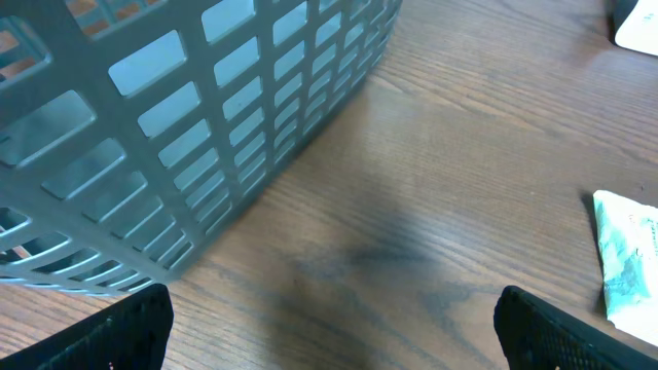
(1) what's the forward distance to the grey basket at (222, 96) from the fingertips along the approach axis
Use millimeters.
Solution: 80
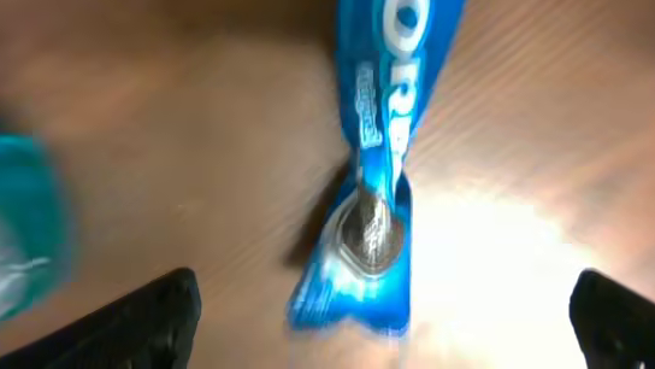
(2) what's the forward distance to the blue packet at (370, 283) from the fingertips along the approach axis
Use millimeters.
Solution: 56
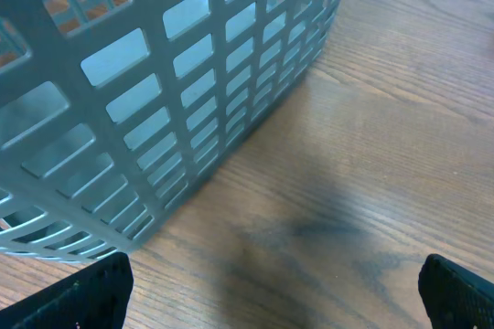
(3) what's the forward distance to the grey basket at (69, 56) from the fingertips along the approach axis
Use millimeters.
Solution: 27
